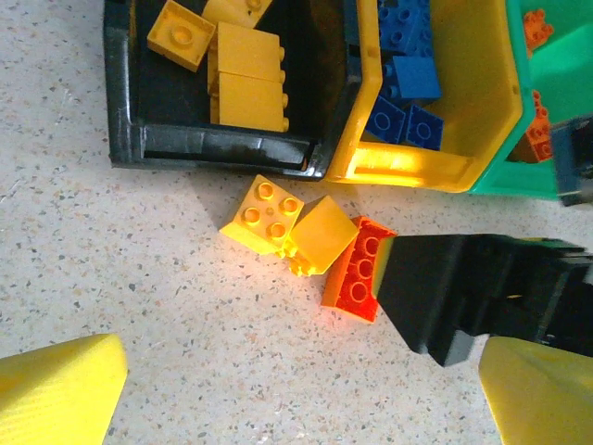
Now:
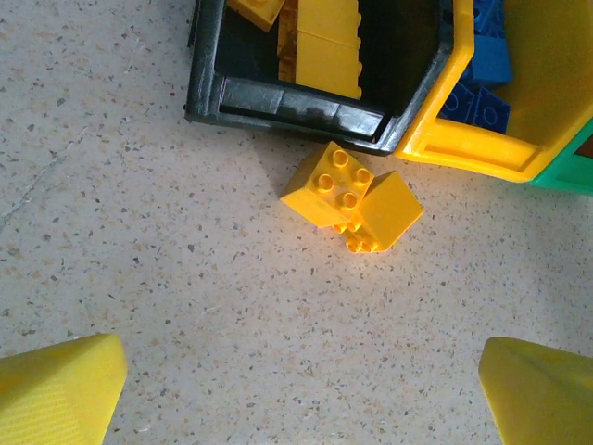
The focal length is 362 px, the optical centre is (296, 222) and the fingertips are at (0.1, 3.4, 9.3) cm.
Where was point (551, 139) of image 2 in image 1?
[481, 150]
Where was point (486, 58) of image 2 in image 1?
[413, 78]
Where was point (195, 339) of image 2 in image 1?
[141, 376]
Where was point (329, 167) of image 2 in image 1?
[256, 201]
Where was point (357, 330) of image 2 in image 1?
[307, 350]
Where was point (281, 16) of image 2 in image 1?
[209, 54]
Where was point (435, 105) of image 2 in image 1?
[355, 130]
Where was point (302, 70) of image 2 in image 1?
[225, 109]
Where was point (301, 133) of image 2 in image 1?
[230, 169]
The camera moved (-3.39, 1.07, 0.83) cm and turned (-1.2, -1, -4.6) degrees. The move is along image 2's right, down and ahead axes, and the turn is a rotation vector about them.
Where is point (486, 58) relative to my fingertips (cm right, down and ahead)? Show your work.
Match in image 1: (413, 78)
Lens distortion: small
Corrected for the turn = (413, 78) rotated by (1.2, 1, 4.6) degrees = (433, 79)
Shift in x = 433 - 486 = -53 px
Pixels from centre = 433 - 296 = 137 px
Depth = (focal length * move right - pixels from centre * move ahead) / shift = (362 * (-3.39) - 137 * 0.83) / (-53) = (-1227.18 - 113.71) / (-53) = -1340.89 / (-53) = 25.3 cm
Right of the camera: about 13.5 cm
Down from the camera: about -11.6 cm
From the fingertips = (right, down, depth) - fingertips = (13.5, -11.6, 25.3) - (0.1, 3.4, 9.3) = (13.4, -15.0, 16.0) cm
Between the fingers? no
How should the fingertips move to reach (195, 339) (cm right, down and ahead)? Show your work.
Match in image 1: (141, 376)
Lens distortion: small
Corrected for the turn = (141, 376) rotated by (1.2, 1, 4.6) degrees = (138, 354)
Shift in x = 138 - 195 = -57 px
Pixels from centre = 138 - 296 = -158 px
Depth = (focal length * move right - pixels from centre * move ahead) / shift = (362 * (-3.39) - (-158) * 0.83) / (-57) = (-1227.18 - (-131.14)) / (-57) = -1096.04 / (-57) = 19.2 cm
Right of the camera = (x - centre x) * depth / focal length = (195 - 296) * 19.2 / 362 = -5.4 cm
Down from the camera = (y - centre y) * depth / focal length = (339 - 222) * 19.2 / 362 = 6.2 cm
From the fingertips = (right, down, depth) - fingertips = (-5.4, 6.2, 19.2) - (0.1, 3.4, 9.3) = (-5.5, 2.8, 9.9) cm
Between the fingers? no
